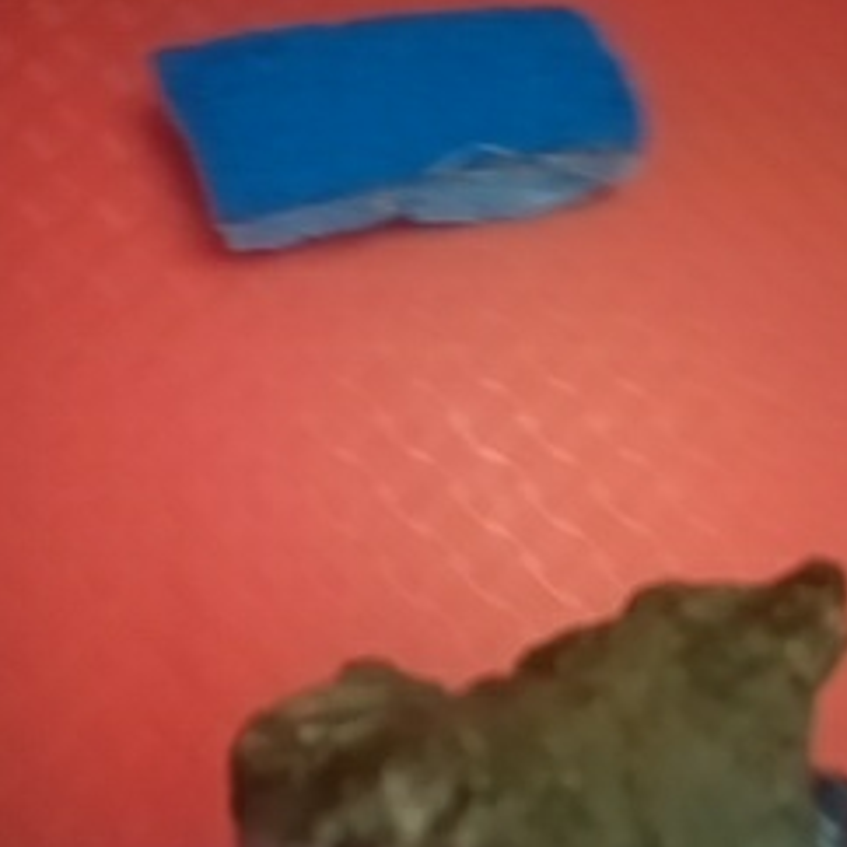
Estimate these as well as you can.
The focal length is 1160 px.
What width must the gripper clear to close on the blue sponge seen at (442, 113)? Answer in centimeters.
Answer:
2.9 cm
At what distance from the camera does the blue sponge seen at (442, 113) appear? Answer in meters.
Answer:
0.169 m
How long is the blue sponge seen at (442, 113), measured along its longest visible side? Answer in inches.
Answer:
2.6 in
